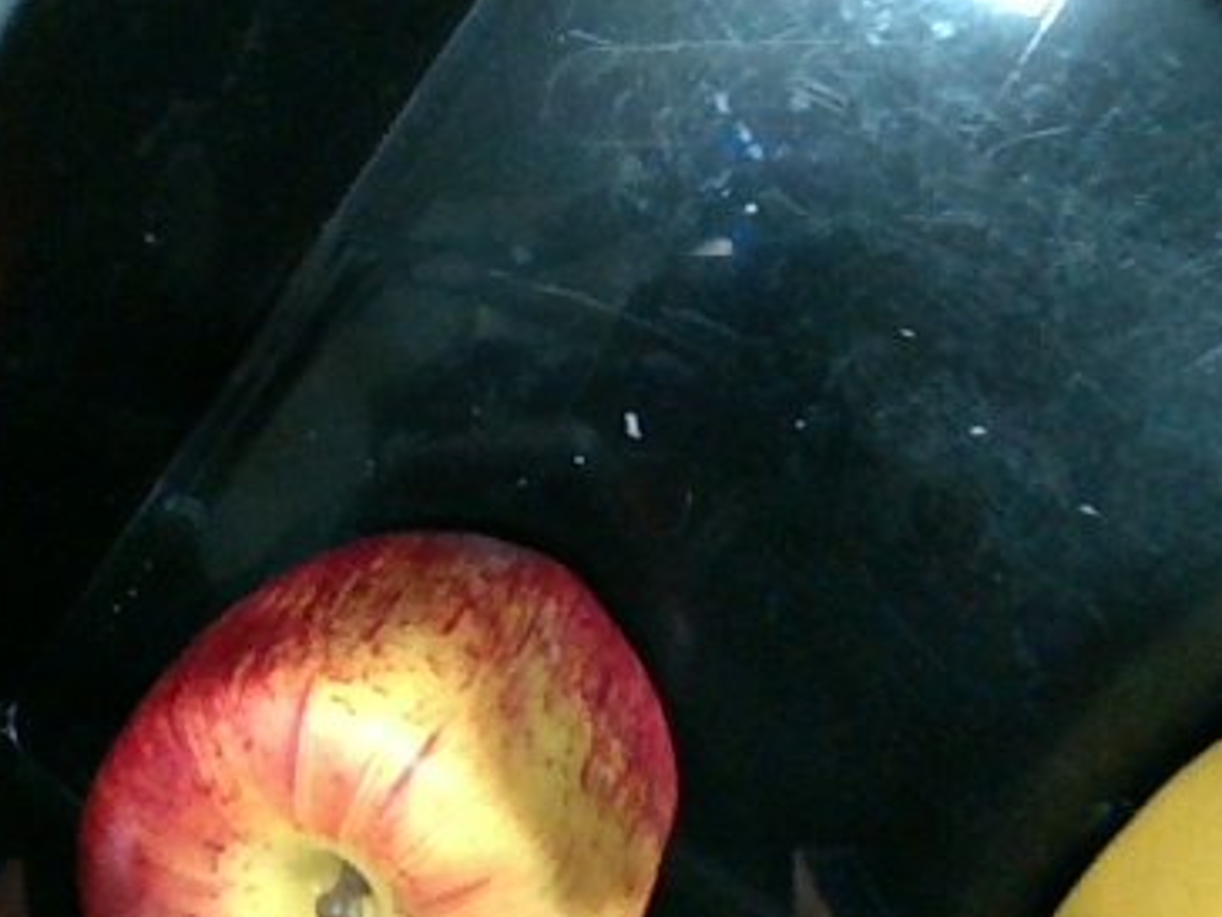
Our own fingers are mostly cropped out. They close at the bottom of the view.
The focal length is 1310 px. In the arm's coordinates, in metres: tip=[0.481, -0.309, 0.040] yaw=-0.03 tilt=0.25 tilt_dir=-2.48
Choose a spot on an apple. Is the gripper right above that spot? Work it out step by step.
Apple: pixel (381, 834)
Going straight down, the gripper lands at: (419, 882)
Offset right in the picture ~ 0.000 m
Offset up in the picture ~ 0.019 m
Picture right, in the arm's axes = (cos(yaw), sin(yaw)) = (cos(-0.03), sin(-0.03)) = (1.000, -0.030)
Picture up, in the arm's axes = (-sin(yaw), cos(yaw)) = (0.030, 1.000)
Move = offset right * picture right + offset up * picture up = 0.000 * (1.000, -0.030) + 0.019 * (0.030, 1.000) = (0.001, 0.019) m
New position = tip + move = (0.481, -0.309) + (0.001, 0.019) = (0.482, -0.290) m
Distance to move = sqrt(0.001**2 + 0.019**2) = 0.019 m
Lined up (within 0.02 m)? 0.019 < 0.02, so yes
